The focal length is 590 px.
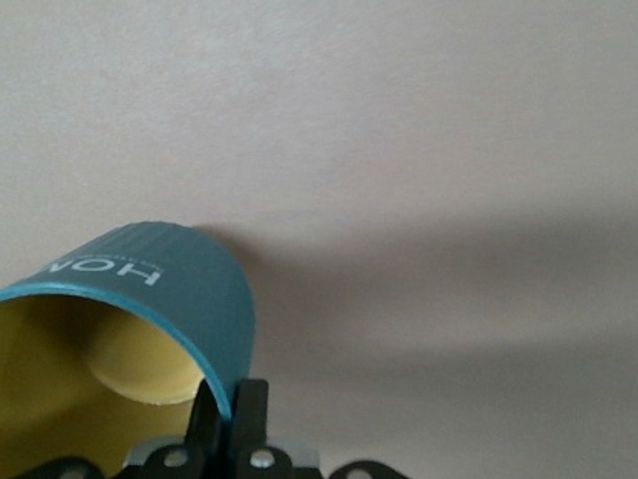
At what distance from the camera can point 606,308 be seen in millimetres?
245

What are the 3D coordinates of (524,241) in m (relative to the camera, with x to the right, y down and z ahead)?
(0.081, 0.000, 0.243)

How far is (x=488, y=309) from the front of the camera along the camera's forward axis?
24.9 cm

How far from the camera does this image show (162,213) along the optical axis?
0.254 metres

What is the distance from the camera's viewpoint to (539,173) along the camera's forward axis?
9.40 inches

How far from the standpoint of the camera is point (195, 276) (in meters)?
0.180

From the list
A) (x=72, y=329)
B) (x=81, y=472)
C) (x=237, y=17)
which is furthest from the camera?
(x=237, y=17)

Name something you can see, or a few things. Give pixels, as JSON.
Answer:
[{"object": "cup", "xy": [135, 319]}]

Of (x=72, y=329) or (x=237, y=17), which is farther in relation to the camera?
(x=237, y=17)

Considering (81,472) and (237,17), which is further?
(237,17)

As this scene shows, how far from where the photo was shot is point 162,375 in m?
0.223

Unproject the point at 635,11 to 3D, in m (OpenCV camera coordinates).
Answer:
(0.119, -0.086, 0.225)

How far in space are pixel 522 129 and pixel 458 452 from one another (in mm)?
137

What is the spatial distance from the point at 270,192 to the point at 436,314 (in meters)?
0.086

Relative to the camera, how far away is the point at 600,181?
0.777 feet

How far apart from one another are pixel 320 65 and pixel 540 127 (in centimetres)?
9.1

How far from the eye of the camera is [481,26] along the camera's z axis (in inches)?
9.12

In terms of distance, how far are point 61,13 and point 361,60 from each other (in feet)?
0.435
